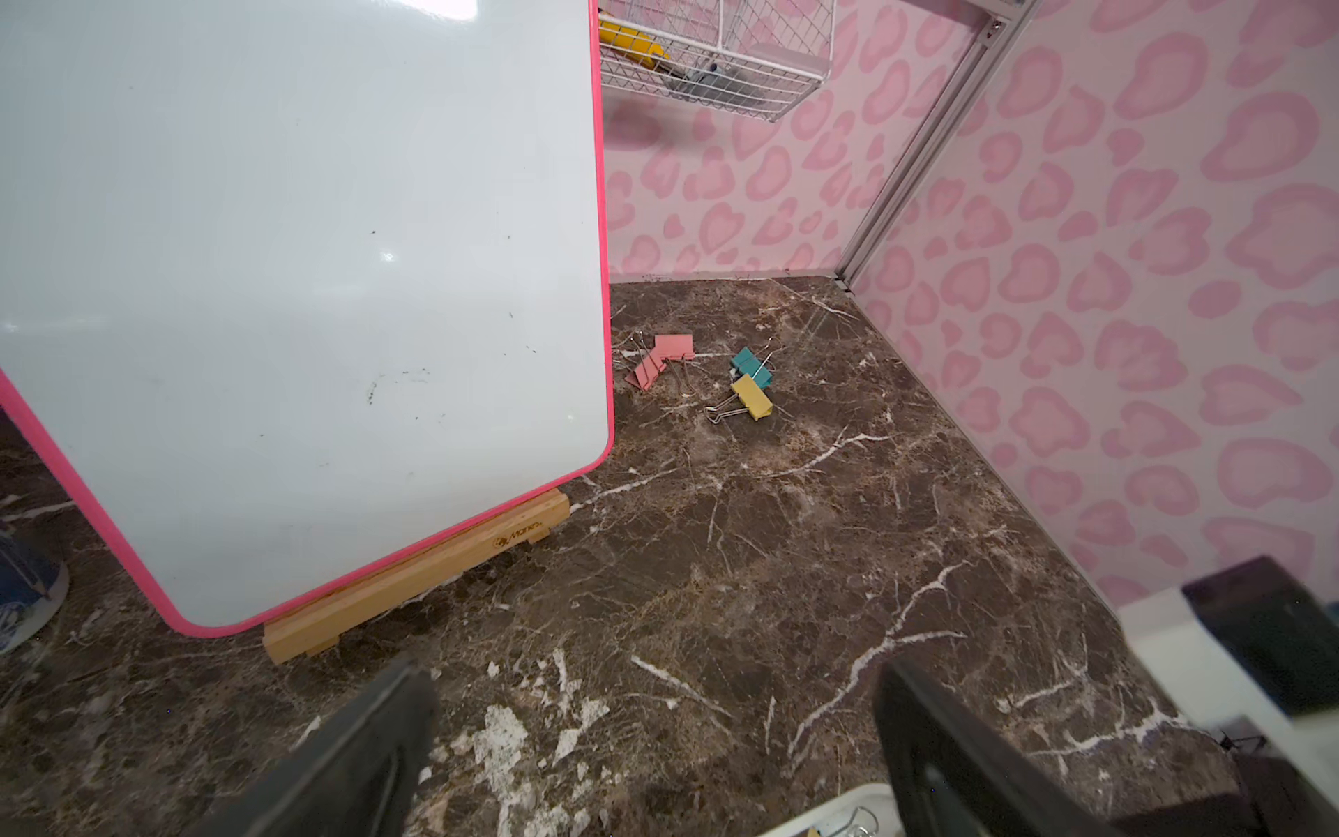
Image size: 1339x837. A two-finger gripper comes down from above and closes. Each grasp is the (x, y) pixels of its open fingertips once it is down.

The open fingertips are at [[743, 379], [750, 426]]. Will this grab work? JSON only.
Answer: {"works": false, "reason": "blocked"}

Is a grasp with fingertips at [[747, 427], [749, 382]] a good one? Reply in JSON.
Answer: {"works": false, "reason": "blocked"}

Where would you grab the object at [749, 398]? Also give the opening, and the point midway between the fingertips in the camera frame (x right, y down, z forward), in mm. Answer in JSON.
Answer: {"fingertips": [[732, 376], [765, 430]], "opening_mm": 77, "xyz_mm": [109, -15, 548]}

